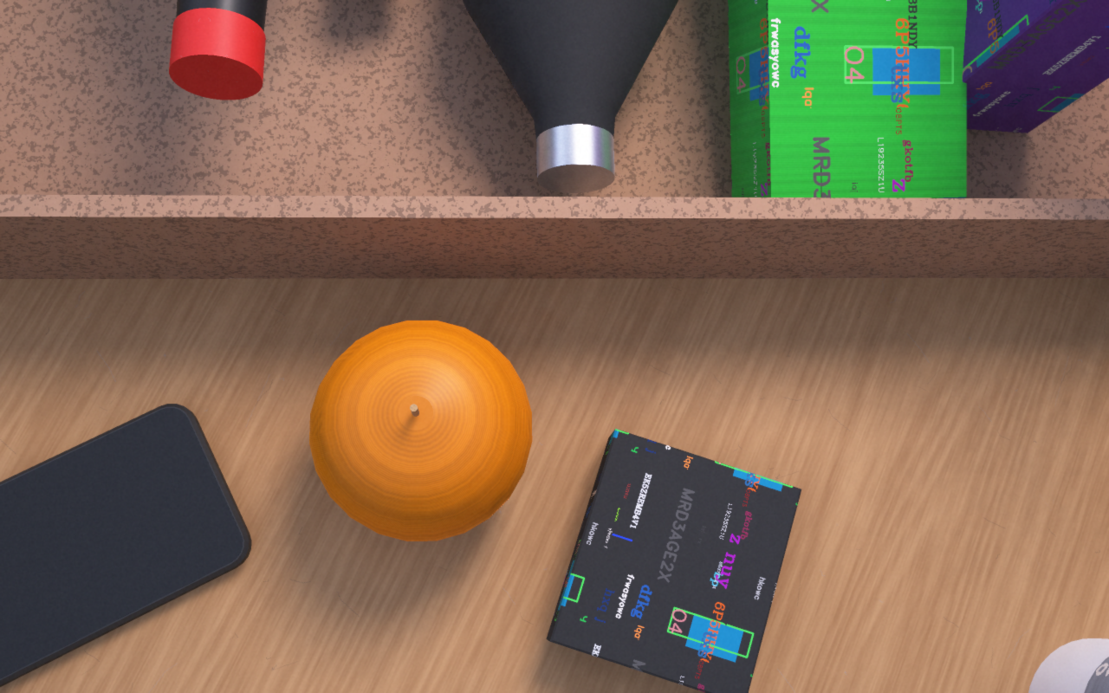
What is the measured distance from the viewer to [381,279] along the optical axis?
454 mm

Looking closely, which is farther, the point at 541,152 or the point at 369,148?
the point at 369,148

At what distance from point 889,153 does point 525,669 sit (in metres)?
0.247

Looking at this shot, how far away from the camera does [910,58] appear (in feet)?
1.399

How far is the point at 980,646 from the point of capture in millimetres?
435

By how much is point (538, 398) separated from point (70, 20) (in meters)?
0.260

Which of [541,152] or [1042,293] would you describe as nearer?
[541,152]

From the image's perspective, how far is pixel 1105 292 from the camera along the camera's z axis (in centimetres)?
47.2

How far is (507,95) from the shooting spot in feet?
1.551

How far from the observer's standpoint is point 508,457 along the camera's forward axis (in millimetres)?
380

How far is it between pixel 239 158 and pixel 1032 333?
1.133ft

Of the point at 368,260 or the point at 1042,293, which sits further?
the point at 1042,293

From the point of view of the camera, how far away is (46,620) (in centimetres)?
40.8

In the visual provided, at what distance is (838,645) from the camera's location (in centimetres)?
43.1

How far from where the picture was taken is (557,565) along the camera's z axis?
43.2cm

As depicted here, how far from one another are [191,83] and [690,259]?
19.7 centimetres

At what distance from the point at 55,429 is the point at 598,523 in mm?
219

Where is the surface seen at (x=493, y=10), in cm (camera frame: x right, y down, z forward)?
(-2.3, -12.8, 41.6)

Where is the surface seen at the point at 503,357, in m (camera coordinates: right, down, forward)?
(-0.019, 0.004, 0.400)

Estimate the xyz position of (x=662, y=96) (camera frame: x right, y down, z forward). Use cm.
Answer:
(4.7, -11.0, 47.7)

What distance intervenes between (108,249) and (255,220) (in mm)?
70
